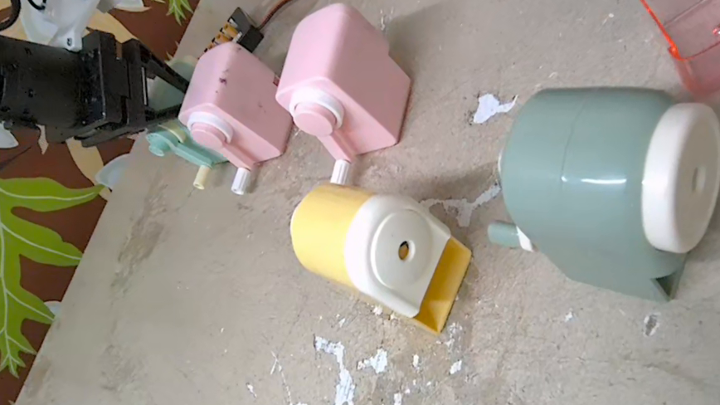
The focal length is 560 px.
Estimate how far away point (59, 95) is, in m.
0.414
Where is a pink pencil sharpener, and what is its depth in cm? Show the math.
Location: (344, 89)
Edges: (294, 122), (389, 55)
Size in the image = sqrt((389 - 294)**2 + (122 - 55)**2) = 116 px
True size ~ 8.0 cm
Distance from the camera = focal length * true size / size in the image = 560 * 8.0 / 116 = 38.6 cm
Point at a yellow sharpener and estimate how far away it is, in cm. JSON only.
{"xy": [372, 241], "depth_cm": 24.8}
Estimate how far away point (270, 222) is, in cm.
46.1
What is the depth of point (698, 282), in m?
0.238
